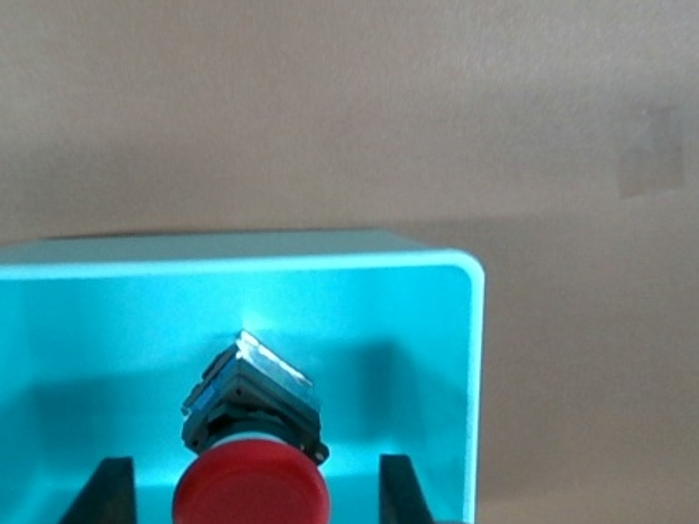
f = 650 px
Figure out whether the cyan box located at 178,266 lies left or right of the hand.
Looks like left.

In the eye-in-hand camera, how far vertically is the cyan box located at 178,266 from the gripper's approach line?
Roughly 58 millimetres up.

What distance is the red button located at 250,511 from the camera at?
It's roughly 147 millimetres from the lens.

How far is the cyan box located at 178,266 from me, looking through this camera?
It's roughly 147 millimetres from the lens.

